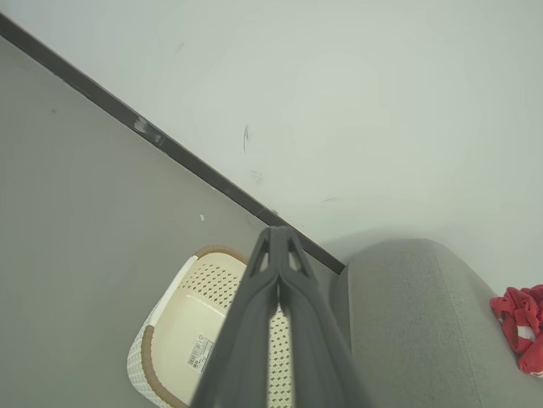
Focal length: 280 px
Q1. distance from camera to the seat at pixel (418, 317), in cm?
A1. about 52 cm

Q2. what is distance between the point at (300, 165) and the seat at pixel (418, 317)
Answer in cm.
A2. about 39 cm

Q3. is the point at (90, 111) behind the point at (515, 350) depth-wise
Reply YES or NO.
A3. YES

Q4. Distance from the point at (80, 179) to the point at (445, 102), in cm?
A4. about 68 cm

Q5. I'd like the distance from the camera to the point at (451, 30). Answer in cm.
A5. about 41 cm

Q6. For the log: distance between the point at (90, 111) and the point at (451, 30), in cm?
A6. about 70 cm

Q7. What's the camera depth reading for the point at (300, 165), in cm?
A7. about 64 cm

